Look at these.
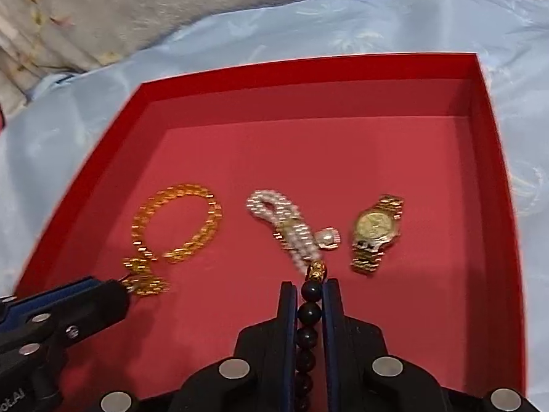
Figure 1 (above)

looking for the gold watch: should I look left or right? right
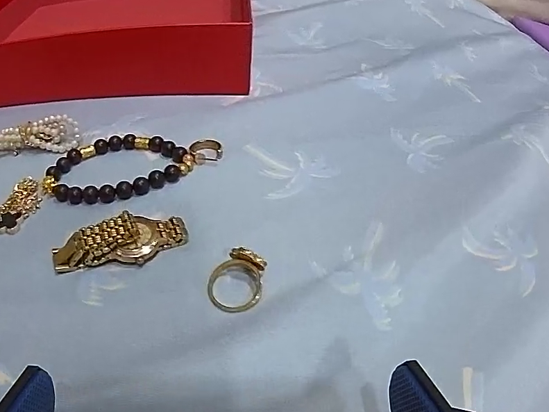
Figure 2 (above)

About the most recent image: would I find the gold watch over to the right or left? left
